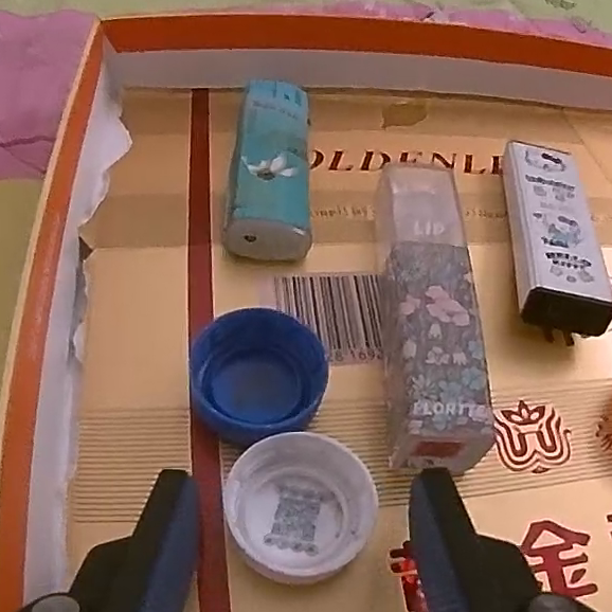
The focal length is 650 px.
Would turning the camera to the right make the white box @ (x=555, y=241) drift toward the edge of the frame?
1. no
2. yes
1
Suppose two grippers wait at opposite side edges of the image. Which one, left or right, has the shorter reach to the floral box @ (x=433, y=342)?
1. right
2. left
1
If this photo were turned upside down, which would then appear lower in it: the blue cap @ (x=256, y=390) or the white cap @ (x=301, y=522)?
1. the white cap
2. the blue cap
2
